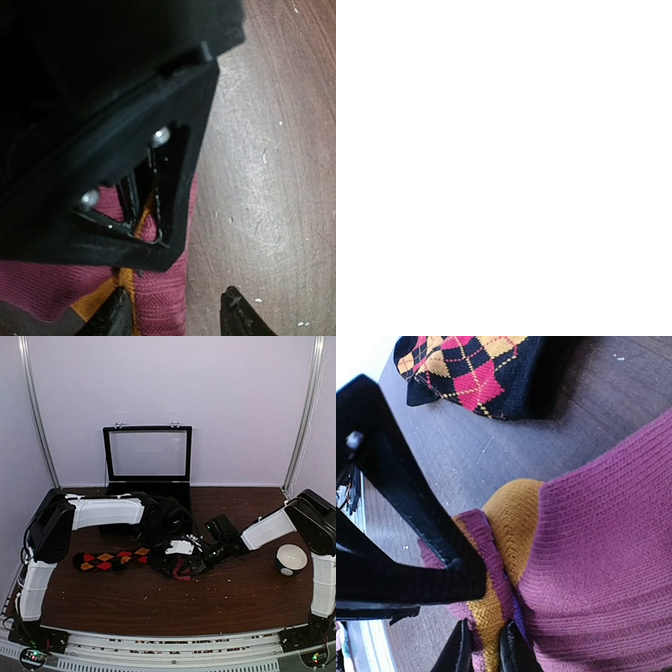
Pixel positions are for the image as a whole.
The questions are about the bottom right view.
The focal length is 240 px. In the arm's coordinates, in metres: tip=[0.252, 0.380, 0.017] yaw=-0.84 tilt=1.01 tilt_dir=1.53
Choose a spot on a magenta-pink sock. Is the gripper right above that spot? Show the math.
Magenta-pink sock: at (620, 567)
Going straight down, the gripper lands at: (507, 624)
Error right in the picture ≈ 0.055 m
Error up in the picture ≈ 0.027 m
Picture right, in the arm's axes = (cos(yaw), sin(yaw)) = (cos(-0.84), sin(-0.84)) = (0.667, -0.745)
Picture up, in the arm's axes = (-sin(yaw), cos(yaw)) = (0.745, 0.667)
Move = error right * picture right + error up * picture up = 0.055 * (0.667, -0.745) + 0.027 * (0.745, 0.667) = (0.057, -0.023) m
Goal = tip + move = (0.252, 0.380) + (0.057, -0.023) = (0.309, 0.357) m
Length of the move = sqrt(0.057^2 + (-0.023)^2) = 0.061 m
Lined up (within 0.02 m)? 0.061 >= 0.02, so no
